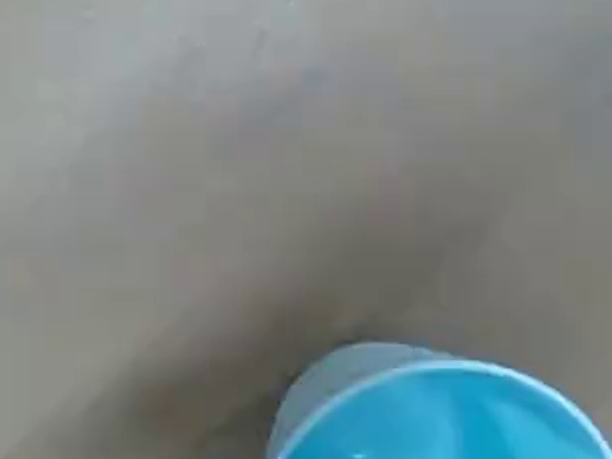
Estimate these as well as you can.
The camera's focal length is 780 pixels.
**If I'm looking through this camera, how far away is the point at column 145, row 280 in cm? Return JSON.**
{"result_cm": 22.2}

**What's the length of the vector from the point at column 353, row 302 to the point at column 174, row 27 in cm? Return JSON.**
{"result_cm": 9.2}

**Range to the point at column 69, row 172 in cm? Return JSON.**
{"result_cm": 21.7}

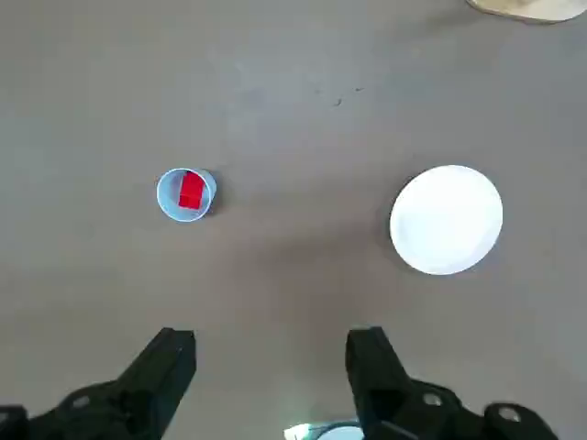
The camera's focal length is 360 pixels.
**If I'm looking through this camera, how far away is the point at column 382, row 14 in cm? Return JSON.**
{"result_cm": 51.4}

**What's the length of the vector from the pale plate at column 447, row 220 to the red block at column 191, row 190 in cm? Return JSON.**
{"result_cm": 41.3}

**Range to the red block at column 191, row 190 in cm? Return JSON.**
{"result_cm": 53.4}

